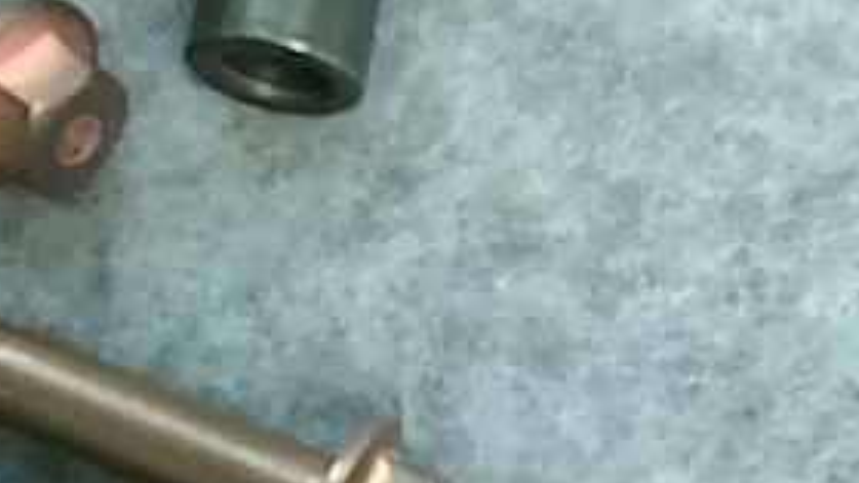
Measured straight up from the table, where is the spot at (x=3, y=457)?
0.0 cm
